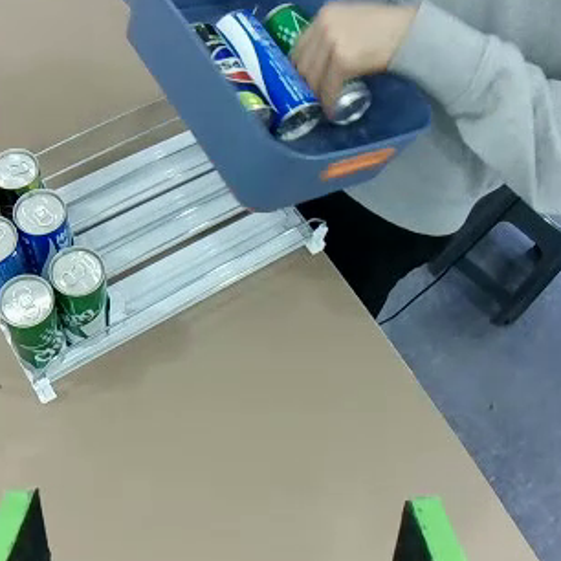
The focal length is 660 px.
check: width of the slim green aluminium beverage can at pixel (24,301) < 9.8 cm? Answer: yep
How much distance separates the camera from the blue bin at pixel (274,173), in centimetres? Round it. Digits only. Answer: 54
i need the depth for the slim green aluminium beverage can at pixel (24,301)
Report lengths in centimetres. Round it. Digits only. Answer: 58
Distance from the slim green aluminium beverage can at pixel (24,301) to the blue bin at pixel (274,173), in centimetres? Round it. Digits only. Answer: 25
